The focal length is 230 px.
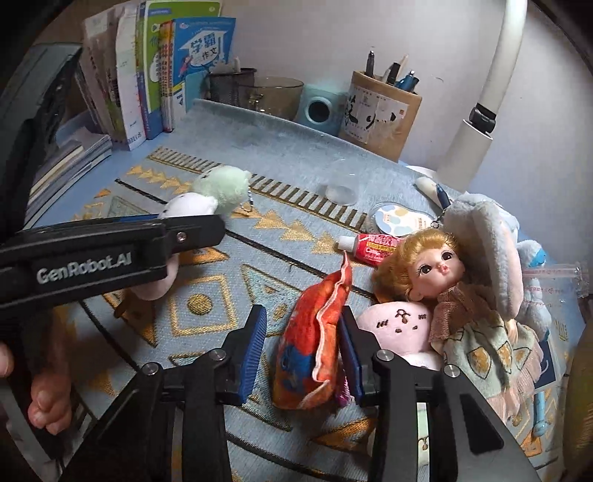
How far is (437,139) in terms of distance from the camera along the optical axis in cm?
25.8

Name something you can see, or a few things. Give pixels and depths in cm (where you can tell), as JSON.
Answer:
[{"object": "blonde doll", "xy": [433, 267], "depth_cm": 12.4}, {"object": "upright red snack packet", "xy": [315, 334], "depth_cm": 10.2}, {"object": "red tube", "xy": [374, 245], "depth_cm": 17.0}, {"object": "clear cup", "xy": [341, 185]}, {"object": "grey plush", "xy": [481, 245]}, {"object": "pink plush", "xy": [400, 326], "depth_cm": 12.4}]

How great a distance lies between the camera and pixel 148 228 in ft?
0.26

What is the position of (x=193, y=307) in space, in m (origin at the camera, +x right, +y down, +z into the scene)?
(-0.071, 0.036, 0.136)

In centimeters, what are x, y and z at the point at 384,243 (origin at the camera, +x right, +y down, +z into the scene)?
(6.5, -0.7, 17.0)

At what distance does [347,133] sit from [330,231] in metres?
0.15

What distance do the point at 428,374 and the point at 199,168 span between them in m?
0.27

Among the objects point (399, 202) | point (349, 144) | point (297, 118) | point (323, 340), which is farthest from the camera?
point (297, 118)

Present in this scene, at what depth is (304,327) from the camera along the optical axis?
0.11m

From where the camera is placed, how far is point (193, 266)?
155 millimetres

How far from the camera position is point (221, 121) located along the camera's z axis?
0.25 meters

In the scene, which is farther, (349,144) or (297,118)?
(297,118)

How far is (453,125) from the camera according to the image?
0.753 ft

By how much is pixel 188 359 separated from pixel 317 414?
82mm

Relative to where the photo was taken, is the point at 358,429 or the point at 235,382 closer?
the point at 235,382

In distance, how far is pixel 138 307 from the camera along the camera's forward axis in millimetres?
128

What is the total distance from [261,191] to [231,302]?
117mm

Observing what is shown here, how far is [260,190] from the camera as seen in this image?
21.5 cm
